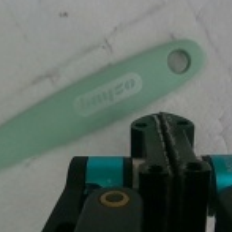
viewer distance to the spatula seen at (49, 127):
0.125 m
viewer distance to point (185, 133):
0.089 m
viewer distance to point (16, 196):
0.126 m
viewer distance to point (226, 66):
0.121 m
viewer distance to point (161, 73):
0.122 m
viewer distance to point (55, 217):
0.069 m
